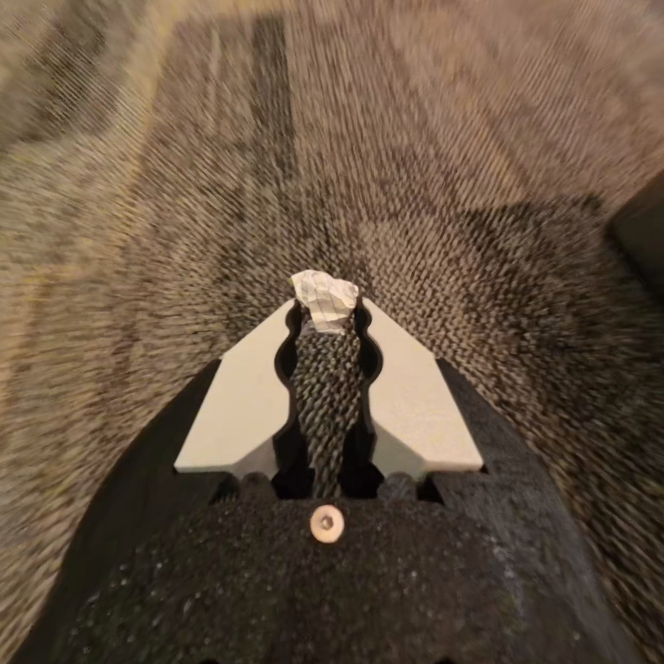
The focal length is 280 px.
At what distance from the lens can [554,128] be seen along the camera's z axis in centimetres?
33.4

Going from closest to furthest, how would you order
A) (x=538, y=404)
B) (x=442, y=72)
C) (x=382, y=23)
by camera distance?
(x=538, y=404) → (x=442, y=72) → (x=382, y=23)

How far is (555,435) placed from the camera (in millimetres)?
205

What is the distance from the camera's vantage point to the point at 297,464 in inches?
8.09

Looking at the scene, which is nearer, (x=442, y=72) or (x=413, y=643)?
(x=413, y=643)

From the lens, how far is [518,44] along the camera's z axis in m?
0.408

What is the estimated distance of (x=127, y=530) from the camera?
5.2 centimetres

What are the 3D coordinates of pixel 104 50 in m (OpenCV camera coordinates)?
(-0.376, -0.465, 0.460)

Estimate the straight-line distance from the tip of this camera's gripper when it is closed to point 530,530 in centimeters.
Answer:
11.9

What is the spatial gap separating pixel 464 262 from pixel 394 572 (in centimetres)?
27.4

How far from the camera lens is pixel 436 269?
0.874 ft

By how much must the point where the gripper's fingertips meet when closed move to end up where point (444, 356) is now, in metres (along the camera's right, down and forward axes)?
(0.095, 0.036, 0.081)

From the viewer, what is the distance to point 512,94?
363mm

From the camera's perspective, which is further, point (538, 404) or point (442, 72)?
point (442, 72)

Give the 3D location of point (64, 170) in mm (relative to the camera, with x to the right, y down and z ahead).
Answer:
(-334, -201, 348)

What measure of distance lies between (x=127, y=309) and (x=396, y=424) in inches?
11.44

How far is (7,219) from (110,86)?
261 mm

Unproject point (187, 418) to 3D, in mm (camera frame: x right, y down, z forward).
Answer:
(-38, 23, 74)

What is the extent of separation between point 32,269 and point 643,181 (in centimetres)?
64.6

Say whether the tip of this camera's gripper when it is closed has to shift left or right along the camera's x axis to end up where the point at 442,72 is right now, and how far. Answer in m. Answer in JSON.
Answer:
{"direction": "right", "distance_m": 0.156}

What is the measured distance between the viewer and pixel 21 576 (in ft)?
0.613

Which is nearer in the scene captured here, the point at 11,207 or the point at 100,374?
the point at 100,374

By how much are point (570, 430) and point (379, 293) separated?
0.180 meters

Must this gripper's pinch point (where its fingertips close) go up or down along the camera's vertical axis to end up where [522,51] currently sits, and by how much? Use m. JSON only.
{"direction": "up", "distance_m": 0.388}

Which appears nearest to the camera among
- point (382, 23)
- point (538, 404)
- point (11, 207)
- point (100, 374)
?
point (538, 404)

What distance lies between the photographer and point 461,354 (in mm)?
233

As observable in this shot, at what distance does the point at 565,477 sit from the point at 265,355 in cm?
23.0
